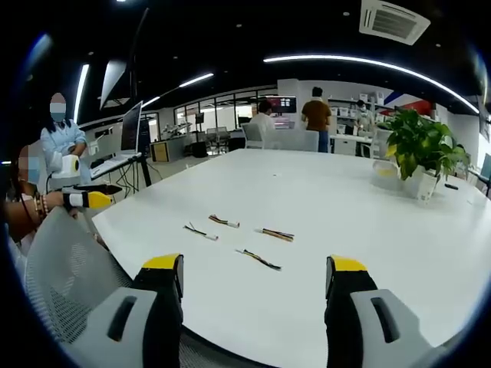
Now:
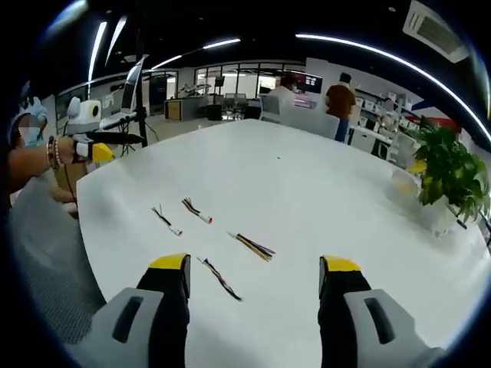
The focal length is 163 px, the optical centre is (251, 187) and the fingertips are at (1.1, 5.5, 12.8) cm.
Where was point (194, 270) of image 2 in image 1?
[237, 259]
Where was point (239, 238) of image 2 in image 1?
[264, 231]
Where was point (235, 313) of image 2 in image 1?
[279, 279]
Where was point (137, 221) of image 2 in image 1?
[174, 238]
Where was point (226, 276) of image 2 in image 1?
[264, 257]
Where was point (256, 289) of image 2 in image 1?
[289, 260]
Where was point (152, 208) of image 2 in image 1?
[184, 226]
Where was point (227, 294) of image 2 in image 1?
[268, 267]
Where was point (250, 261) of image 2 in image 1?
[278, 244]
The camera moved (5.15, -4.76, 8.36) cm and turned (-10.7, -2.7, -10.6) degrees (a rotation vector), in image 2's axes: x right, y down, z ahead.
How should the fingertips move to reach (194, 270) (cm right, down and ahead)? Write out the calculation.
In image 1: (237, 259)
Lens distortion: too large to triangulate
Estimated depth ~ 19.7 cm
Right of the camera ~ -8.0 cm
Down from the camera ~ 11.7 cm
Offset = (right, down, depth) - fingertips = (-8.0, 11.7, 19.7) - (1.1, 5.5, 12.8) = (-9.1, 6.2, 6.9) cm
Between the fingers? no
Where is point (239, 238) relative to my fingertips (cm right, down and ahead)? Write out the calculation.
In image 1: (264, 231)
Lens distortion: small
Corrected for the turn = (264, 231) rotated by (10.7, 2.7, 10.6) degrees = (266, 202)
Shift in y = 202 - 238 = -36 px
Pixels from centre = 202 - 187 = 15 px
Depth = (focal length * move down - pixels from centre * move ahead) / shift = (163 * (-4.76) - 15 * 8.36) / (-36) = (-775.88 - 125.4) / (-36) = -901.28 / (-36) = 25.0 cm
Right of the camera ~ -1.9 cm
Down from the camera ~ 8.1 cm
Offset = (right, down, depth) - fingertips = (-1.9, 8.1, 25.0) - (1.1, 5.5, 12.8) = (-3.0, 2.6, 12.2) cm
Between the fingers? no
